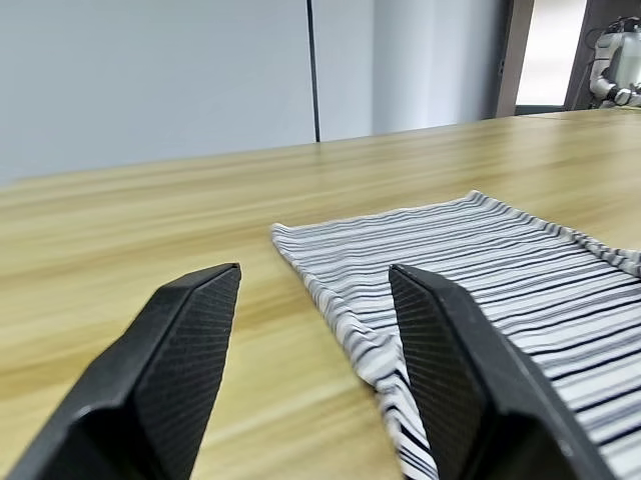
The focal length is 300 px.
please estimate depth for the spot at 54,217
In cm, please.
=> 46 cm
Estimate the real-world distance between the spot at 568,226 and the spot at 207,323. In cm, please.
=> 41 cm
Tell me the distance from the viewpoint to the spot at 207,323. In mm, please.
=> 77 mm
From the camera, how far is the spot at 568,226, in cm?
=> 34 cm
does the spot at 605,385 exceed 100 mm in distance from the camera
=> yes
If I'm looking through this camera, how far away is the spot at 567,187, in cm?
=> 46 cm
